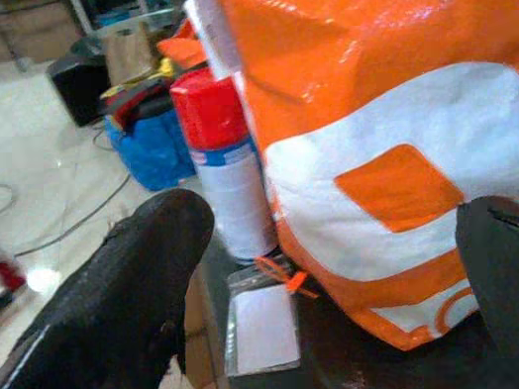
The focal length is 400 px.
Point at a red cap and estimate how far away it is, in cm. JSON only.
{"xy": [208, 105], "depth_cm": 31.0}
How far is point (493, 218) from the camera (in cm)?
8.3
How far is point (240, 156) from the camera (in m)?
0.340
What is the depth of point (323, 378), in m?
0.327
